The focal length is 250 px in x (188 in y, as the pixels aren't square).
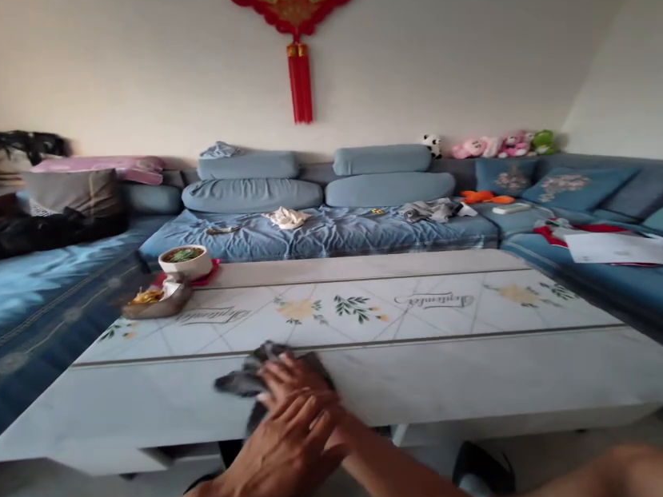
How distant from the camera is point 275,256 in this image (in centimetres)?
122.8

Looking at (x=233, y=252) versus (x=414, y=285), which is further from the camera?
(x=233, y=252)

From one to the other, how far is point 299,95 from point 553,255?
173.5cm

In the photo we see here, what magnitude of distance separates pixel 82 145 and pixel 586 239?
9.419 feet

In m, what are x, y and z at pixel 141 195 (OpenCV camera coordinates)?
(-1.179, -0.437, 1.487)

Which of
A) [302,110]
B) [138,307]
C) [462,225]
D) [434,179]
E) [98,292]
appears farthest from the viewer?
[434,179]

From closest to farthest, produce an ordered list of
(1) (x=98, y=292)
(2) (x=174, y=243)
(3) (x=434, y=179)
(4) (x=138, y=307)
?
(4) (x=138, y=307), (1) (x=98, y=292), (2) (x=174, y=243), (3) (x=434, y=179)

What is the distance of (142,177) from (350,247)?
141.7 centimetres

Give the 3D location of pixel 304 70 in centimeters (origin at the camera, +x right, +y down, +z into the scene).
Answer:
(-15.2, -132.2, 131.0)

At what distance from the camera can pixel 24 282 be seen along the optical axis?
2.922ft

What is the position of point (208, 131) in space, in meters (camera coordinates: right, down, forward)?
(-0.793, -0.998, 1.522)

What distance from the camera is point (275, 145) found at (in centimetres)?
157.7

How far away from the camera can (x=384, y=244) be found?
49.45 inches

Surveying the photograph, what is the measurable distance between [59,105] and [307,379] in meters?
2.340

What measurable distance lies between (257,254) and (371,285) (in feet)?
2.215

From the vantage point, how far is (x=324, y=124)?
1.562 meters

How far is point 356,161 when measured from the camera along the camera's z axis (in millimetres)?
1586

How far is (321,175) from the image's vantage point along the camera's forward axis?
1.594 metres

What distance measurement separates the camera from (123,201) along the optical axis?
142.3cm

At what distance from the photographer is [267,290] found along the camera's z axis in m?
0.739

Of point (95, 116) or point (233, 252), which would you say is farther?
point (95, 116)

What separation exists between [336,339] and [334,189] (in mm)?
1290

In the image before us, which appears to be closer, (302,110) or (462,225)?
(462,225)
